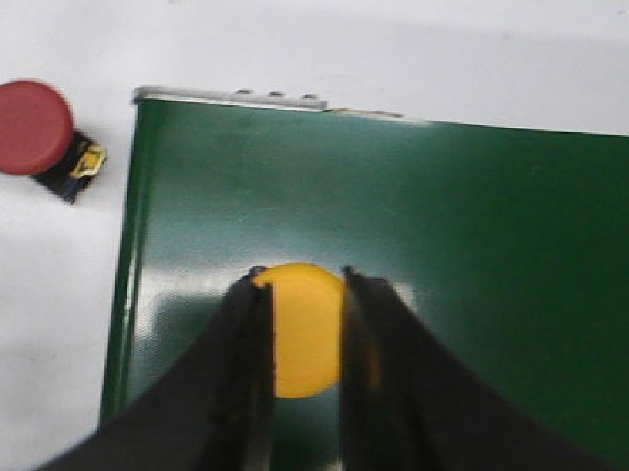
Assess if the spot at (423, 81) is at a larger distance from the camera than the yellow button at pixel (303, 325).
Yes
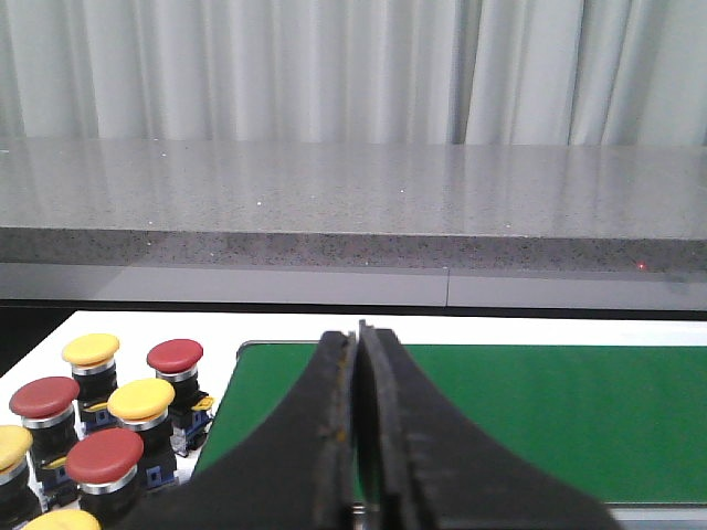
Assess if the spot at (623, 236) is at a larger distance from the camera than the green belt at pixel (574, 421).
Yes
